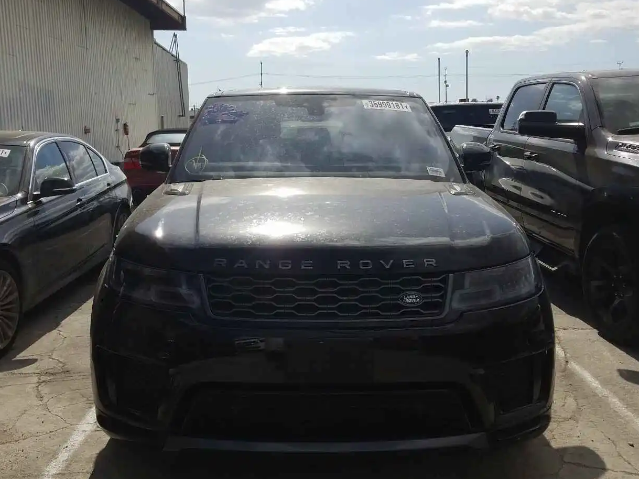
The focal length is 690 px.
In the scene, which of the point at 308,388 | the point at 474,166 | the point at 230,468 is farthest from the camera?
the point at 474,166

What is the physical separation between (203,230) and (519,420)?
143 cm

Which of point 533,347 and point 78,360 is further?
point 78,360

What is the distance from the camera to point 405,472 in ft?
10.1

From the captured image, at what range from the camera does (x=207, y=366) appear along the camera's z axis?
2487 millimetres

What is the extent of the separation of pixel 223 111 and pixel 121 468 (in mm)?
2142

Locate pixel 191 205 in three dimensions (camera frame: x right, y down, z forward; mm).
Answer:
(-580, -153, 3118)

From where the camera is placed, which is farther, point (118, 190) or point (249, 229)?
point (118, 190)

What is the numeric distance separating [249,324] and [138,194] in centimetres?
914

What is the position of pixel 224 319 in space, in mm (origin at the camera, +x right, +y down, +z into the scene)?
(-351, 293, 2536)

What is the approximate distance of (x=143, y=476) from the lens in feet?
10.1

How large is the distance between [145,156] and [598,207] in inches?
125

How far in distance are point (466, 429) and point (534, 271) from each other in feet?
2.44

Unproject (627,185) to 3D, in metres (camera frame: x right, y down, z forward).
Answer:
(2.03, -0.36, 4.58)

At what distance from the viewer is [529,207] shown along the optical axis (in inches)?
248

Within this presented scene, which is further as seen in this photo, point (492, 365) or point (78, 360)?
point (78, 360)

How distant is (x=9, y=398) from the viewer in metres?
4.03

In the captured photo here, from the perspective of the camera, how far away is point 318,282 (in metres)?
2.57

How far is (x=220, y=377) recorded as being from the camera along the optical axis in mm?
2485

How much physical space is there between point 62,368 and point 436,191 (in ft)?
8.99

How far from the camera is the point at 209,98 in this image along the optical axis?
4.43 metres

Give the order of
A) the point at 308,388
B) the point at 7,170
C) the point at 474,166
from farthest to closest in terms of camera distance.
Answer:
1. the point at 7,170
2. the point at 474,166
3. the point at 308,388

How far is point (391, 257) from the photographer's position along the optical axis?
2617 mm
